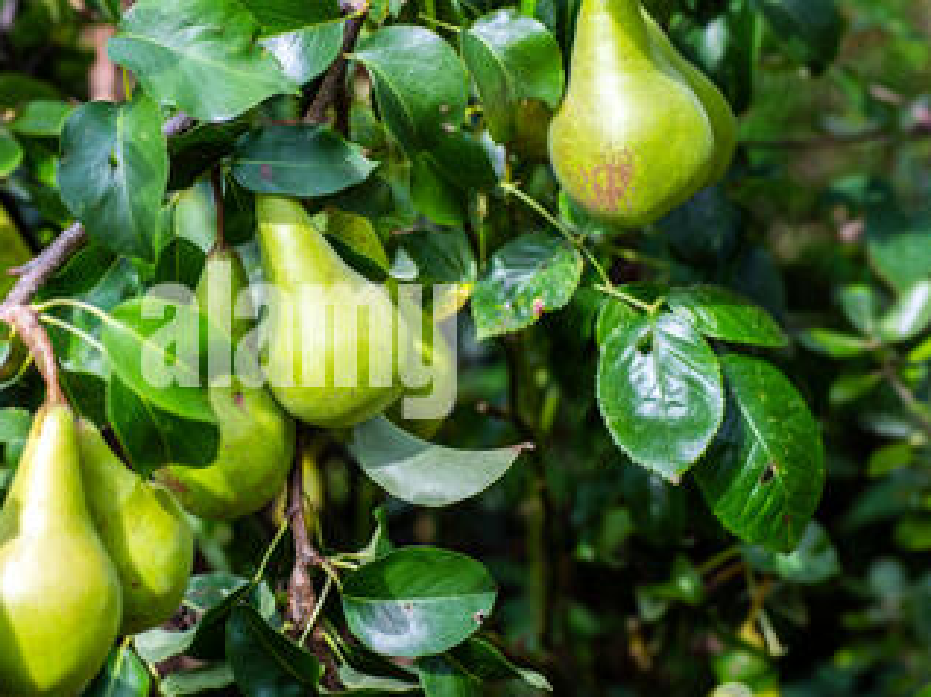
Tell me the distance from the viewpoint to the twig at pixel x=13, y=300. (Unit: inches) 27.0in.
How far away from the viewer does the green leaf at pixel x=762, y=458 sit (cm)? 77.8cm.
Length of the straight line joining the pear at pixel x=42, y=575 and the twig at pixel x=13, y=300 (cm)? 11.6cm.
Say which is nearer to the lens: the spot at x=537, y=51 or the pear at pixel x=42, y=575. The pear at pixel x=42, y=575.
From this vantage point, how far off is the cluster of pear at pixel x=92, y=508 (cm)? 66.7cm.
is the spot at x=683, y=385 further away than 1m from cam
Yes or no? No.
